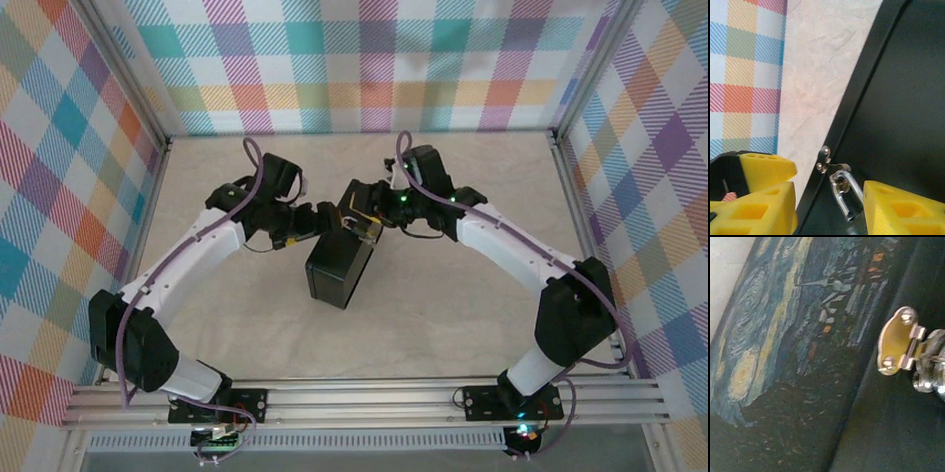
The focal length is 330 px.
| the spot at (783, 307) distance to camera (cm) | 16.6 |
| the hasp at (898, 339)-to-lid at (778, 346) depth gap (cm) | 4.8 |
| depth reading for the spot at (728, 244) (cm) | 24.7 |
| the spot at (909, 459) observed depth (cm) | 11.9 |
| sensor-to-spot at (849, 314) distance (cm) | 11.8 |
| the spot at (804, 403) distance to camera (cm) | 12.1 |
